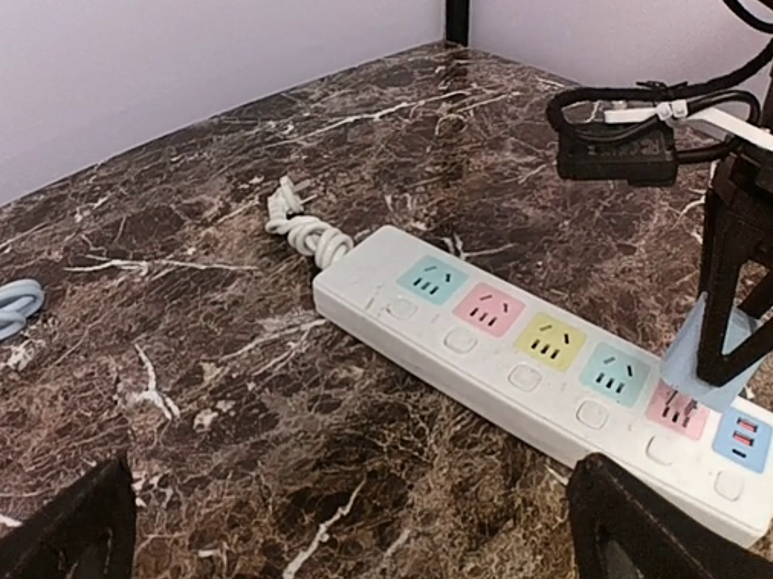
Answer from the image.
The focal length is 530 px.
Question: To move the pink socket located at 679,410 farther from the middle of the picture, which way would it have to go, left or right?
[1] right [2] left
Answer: [1] right

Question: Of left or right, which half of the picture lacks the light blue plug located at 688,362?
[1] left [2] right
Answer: [1] left

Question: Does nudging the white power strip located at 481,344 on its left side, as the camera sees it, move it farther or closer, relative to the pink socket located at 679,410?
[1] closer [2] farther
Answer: [1] closer

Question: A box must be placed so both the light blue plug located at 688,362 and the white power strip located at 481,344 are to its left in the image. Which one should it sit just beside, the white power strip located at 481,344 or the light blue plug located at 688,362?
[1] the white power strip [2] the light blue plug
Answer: [2] the light blue plug

